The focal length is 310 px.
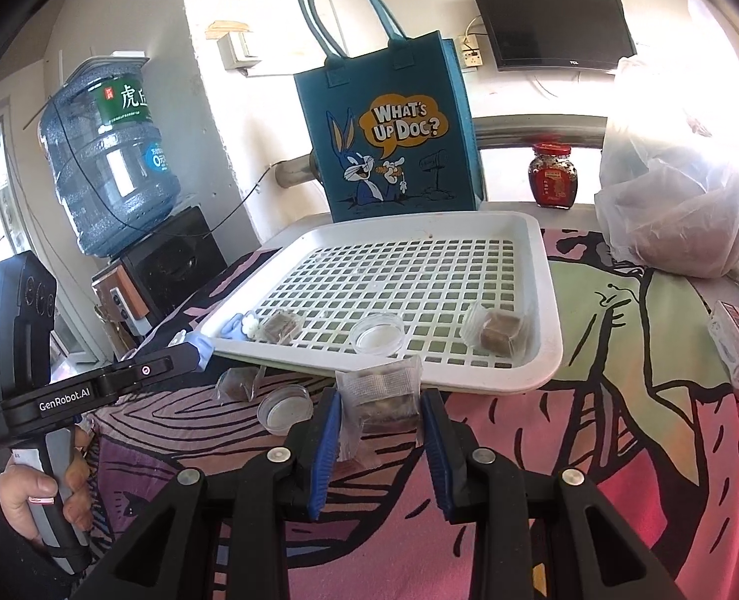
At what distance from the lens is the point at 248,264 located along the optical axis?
1.612 feet

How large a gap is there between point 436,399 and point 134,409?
33.1 centimetres

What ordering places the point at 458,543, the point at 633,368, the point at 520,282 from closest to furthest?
the point at 458,543, the point at 633,368, the point at 520,282

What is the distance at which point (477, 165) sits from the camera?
442 mm

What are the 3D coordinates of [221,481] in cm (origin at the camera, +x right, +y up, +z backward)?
(-4.1, -4.8, -6.5)

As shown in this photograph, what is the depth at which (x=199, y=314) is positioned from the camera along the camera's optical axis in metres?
0.385

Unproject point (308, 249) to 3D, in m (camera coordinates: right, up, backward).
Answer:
(-0.088, 0.074, -0.430)

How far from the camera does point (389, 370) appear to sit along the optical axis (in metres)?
0.118

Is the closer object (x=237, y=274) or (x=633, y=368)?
(x=633, y=368)

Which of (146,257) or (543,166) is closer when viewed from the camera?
(543,166)

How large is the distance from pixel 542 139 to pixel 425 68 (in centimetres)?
22.3

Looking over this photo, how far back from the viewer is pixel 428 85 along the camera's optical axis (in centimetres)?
35.3

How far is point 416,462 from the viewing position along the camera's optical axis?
0.151 metres

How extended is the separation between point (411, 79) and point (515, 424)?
1.465ft

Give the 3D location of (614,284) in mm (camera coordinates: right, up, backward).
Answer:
(228, 18, -219)

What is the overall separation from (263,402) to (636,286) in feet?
1.094

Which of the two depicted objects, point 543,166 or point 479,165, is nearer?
point 543,166

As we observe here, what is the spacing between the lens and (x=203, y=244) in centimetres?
56.5

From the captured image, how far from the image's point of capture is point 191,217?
534 mm

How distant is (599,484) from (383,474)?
0.391 ft

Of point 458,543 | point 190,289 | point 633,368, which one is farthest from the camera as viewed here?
point 190,289

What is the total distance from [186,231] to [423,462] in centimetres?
59.3

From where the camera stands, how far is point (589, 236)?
11.40 inches
